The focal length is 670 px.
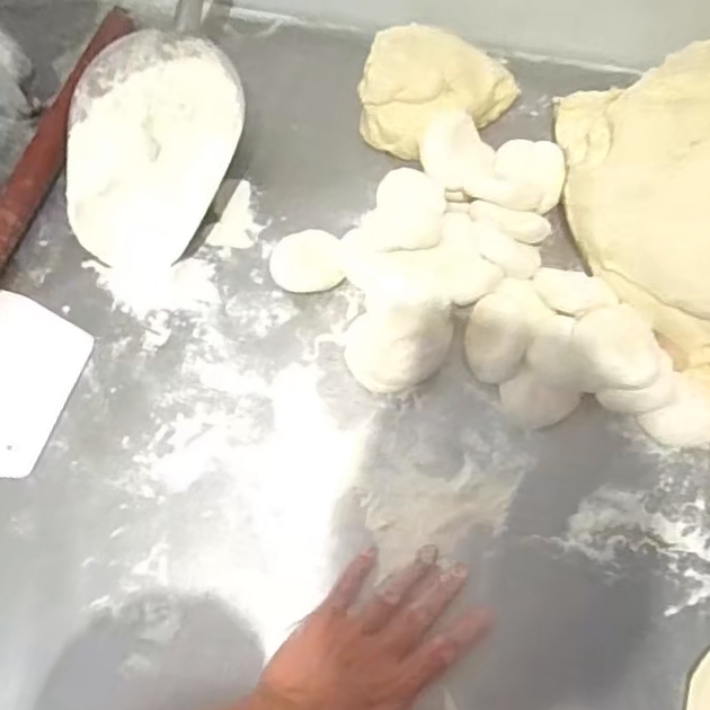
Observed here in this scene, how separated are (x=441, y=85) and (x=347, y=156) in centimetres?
10.2

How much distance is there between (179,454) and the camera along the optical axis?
0.51 metres

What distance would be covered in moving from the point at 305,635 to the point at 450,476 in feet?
0.50

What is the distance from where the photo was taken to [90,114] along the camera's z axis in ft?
1.93

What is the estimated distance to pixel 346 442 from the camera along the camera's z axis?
513 mm

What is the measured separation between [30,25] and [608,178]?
1.956 feet

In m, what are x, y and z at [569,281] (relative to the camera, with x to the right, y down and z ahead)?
(0.172, -0.059, 0.539)

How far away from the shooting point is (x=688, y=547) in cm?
47.9

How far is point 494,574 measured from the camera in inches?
18.98

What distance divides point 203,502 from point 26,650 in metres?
0.15

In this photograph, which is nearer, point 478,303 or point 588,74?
point 478,303

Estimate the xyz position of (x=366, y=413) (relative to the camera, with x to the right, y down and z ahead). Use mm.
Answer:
(9, 45, 522)

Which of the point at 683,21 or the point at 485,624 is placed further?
the point at 683,21

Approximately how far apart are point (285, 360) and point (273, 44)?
331 mm

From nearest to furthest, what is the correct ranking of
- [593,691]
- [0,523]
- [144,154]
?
[593,691]
[0,523]
[144,154]

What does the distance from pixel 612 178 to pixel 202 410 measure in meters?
0.35

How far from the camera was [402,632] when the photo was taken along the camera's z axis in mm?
441

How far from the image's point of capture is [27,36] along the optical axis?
68.9 cm

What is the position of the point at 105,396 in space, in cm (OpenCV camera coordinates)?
(-19.7, 3.3, 53.2)

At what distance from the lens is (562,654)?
460mm

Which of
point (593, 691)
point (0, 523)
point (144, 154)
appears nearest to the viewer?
point (593, 691)

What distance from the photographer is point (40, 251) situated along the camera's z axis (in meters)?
0.58

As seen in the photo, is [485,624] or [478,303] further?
[478,303]
